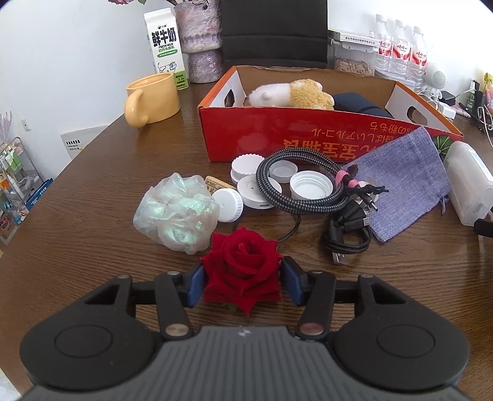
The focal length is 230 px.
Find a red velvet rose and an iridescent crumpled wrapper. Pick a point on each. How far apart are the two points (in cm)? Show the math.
Red velvet rose: at (242, 265), depth ≈ 13.0 cm
Iridescent crumpled wrapper: at (175, 213), depth ≈ 15.3 cm
Offset across the image ≈ 5.4 cm
Depth offset = 15.3 - 13.0 = 2.3 cm
Straight-line distance = √(offset across the image² + depth offset²) = √(5.4² + 2.3²) = 5.9 cm
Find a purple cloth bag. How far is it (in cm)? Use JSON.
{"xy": [403, 185], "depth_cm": 21.5}
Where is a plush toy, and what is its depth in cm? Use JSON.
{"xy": [292, 94], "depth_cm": 31.6}
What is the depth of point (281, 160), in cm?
24.5
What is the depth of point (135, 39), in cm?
55.3
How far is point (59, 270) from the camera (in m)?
0.172
